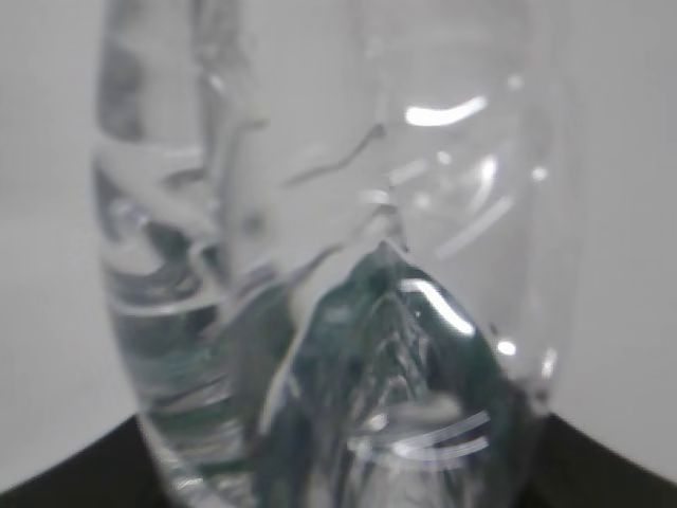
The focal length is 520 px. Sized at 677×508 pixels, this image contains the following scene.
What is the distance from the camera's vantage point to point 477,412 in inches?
3.39

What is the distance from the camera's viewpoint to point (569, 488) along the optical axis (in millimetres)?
61

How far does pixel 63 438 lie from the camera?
0.27 meters

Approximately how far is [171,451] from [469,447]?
4.8 cm

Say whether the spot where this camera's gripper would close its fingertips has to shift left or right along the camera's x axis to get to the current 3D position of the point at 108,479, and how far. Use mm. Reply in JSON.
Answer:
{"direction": "left", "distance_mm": 27}

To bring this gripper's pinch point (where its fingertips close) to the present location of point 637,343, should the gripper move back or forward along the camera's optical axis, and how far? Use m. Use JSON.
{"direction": "forward", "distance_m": 0.209}

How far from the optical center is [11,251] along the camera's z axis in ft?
0.80

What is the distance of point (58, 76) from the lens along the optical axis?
10.91 inches

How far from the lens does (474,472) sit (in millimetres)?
86

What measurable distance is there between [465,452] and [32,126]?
0.853ft

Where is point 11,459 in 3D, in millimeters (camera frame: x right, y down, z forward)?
(-149, 102, 236)

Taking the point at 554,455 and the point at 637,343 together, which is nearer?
the point at 554,455

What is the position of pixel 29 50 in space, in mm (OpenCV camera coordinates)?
(-155, -92, 260)

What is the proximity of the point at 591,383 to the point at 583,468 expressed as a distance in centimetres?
29.6

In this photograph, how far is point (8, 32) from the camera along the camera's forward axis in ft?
0.82

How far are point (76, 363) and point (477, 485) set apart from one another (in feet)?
0.83

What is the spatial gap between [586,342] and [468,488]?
27.4 cm

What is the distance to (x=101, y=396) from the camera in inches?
11.58

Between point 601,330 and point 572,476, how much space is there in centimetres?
30.1

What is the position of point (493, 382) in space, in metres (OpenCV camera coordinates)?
(0.027, 0.027, 0.094)

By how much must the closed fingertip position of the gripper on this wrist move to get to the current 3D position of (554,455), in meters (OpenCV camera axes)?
(0.029, 0.004, -0.052)

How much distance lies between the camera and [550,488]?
0.06 meters

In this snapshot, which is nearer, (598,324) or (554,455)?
(554,455)

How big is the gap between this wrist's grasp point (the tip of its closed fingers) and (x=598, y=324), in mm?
267
